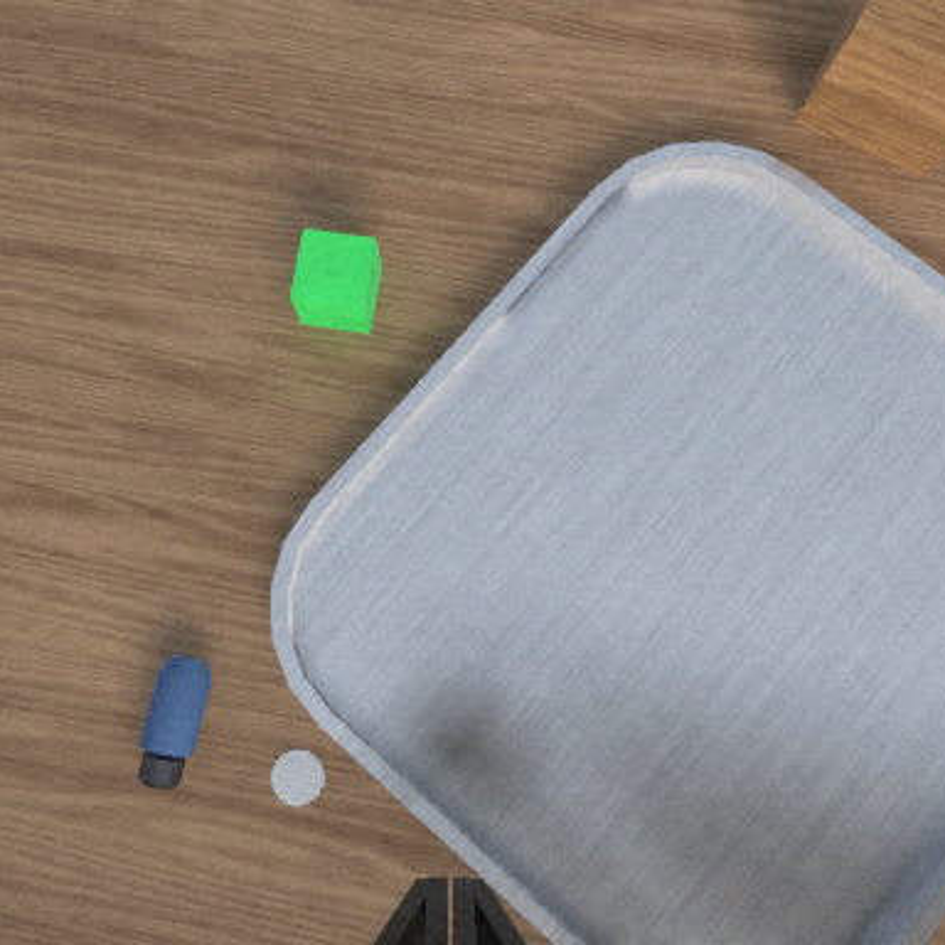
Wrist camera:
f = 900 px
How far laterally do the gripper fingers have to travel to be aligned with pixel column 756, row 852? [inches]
Approximately 5 in right.
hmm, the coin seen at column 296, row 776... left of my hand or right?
left
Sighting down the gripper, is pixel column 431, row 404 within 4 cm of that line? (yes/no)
no
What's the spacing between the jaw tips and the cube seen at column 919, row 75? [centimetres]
Approximately 37 cm.
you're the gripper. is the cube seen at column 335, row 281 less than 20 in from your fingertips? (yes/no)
yes
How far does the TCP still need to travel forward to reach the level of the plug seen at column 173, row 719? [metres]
The plug seen at column 173, row 719 is 0.21 m ahead.
